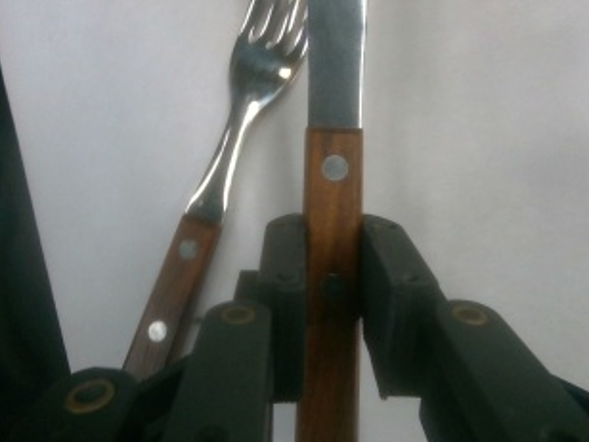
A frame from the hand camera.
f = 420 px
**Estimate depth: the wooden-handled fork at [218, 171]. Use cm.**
14.3 cm

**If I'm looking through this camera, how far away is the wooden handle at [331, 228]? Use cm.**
8.5 cm

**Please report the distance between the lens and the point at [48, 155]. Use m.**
0.143 m

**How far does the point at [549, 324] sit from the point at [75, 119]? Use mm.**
178 mm

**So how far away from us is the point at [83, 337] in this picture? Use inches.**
5.4 in

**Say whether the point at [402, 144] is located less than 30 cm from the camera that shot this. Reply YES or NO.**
YES

